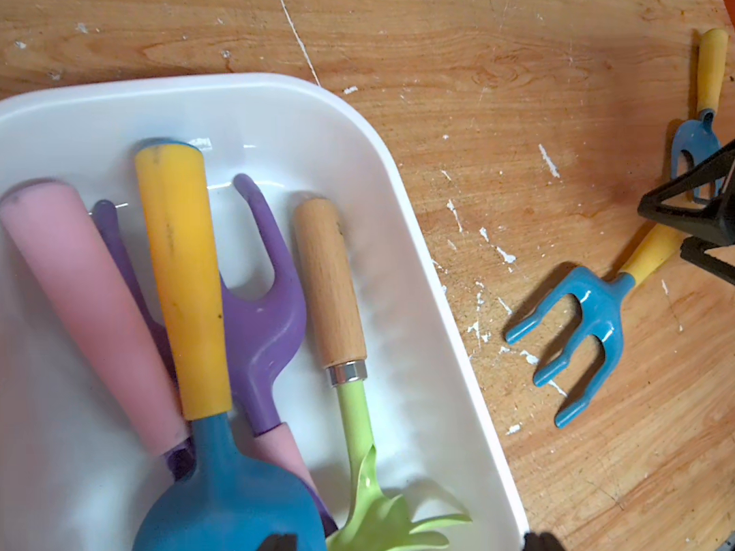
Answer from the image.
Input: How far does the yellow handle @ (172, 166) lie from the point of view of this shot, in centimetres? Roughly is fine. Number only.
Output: 18
